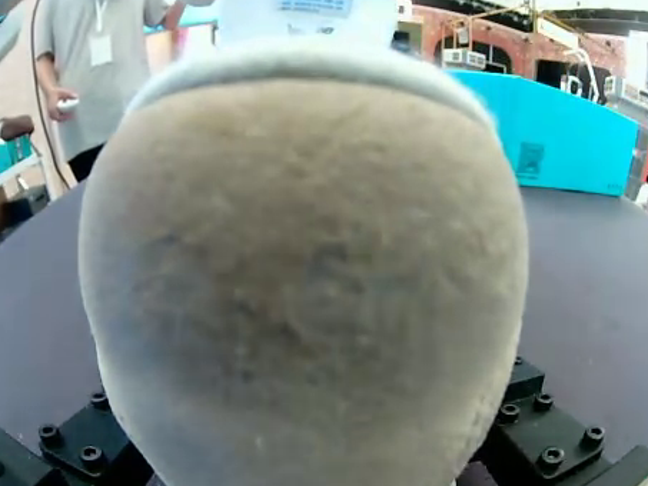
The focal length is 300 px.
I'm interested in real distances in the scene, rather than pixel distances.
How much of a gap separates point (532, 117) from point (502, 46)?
20.001ft

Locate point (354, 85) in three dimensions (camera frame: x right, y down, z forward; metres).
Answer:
(0.005, -0.024, 0.042)

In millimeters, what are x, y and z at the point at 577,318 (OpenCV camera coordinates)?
(165, 50, 141)

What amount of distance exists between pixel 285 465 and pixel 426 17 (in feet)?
20.362

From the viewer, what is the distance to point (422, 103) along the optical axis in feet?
0.137

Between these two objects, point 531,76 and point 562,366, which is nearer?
point 562,366

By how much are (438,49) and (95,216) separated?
618.7 centimetres

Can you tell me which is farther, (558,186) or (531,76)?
(531,76)

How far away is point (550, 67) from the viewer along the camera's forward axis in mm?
3701

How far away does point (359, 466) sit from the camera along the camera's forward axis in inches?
1.58

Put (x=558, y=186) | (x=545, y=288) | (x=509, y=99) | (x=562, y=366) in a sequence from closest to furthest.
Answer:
(x=562, y=366) < (x=545, y=288) < (x=509, y=99) < (x=558, y=186)

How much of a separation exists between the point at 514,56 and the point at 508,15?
876mm

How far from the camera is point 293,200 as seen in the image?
3.8cm

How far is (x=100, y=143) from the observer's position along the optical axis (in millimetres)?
748

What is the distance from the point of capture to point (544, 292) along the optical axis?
165 millimetres

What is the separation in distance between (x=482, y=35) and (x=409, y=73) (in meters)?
6.333

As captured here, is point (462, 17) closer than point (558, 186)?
No

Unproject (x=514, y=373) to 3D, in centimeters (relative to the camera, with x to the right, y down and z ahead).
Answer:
(5.3, 3.7, 6.6)

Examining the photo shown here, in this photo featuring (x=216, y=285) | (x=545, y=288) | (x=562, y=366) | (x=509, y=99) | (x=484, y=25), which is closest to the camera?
(x=216, y=285)

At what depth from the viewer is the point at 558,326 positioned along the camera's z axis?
138 millimetres

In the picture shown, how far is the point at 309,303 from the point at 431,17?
6193 mm

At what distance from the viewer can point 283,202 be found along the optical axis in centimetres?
3.8

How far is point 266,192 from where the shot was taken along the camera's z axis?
3.8 cm
